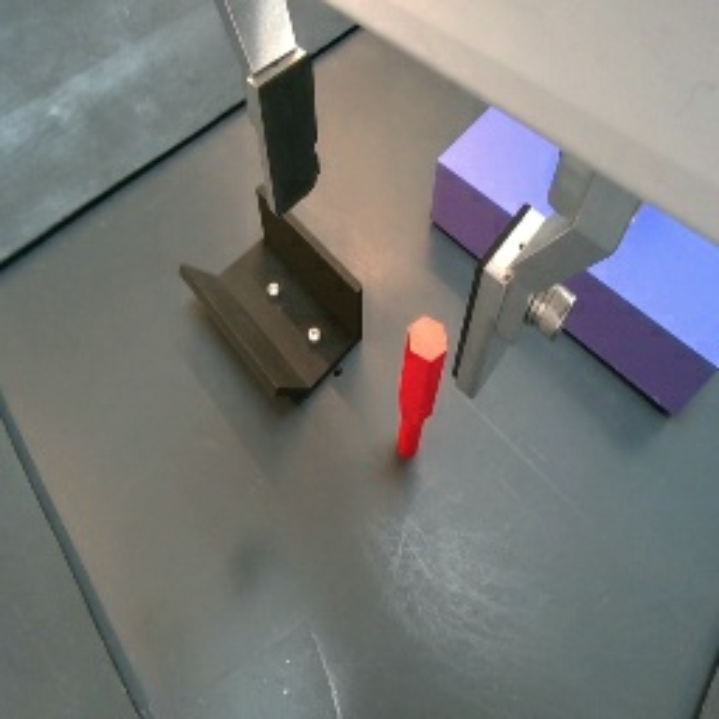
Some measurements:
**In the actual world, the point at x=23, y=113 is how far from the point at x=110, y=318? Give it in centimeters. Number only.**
17.3

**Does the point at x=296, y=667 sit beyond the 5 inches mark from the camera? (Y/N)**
Y.

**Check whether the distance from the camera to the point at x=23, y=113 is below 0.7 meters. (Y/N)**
Y.

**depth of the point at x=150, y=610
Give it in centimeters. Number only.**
27.3

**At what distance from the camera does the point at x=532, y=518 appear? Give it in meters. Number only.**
0.296

